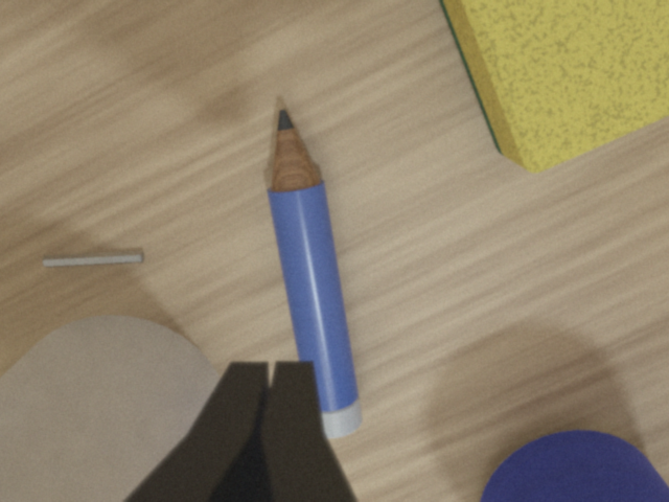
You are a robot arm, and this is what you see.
> Length of the straight line joining the spot at pixel (612, 386) and the marker located at (313, 279) (centimeters)? Just the number.
11.3
> What distance is the spot at pixel (21, 426) from the camera at (centimeters)? Just the number.
15.0
> Compared with the spot at pixel (191, 25), is the spot at pixel (612, 386) closer to the camera? (Y/N)
N
> What's the depth to the marker located at (313, 279) (centimeters)? Just the number.
19.1
> Compute the depth of the spot at pixel (648, 183) in camera coordinates. In centimeters, please. Just the number.
19.8
> What's the 3D distance the spot at pixel (21, 426) to the spot at pixel (648, 183) (centimeters)? Just the number.
18.7
> What's the straight distance from the spot at pixel (222, 317) over to the spot at pixel (610, 168) (centimeters)? Just the number.
13.3
